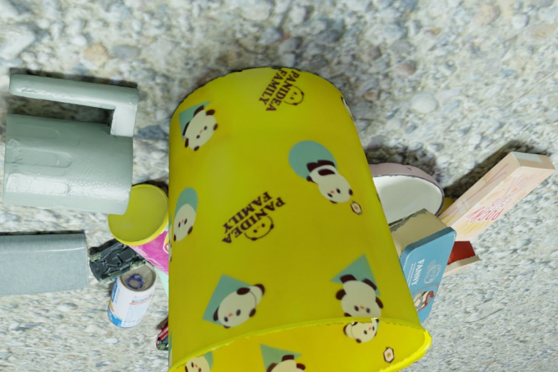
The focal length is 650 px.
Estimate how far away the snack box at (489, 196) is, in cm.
83.6
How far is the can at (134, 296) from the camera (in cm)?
91.5
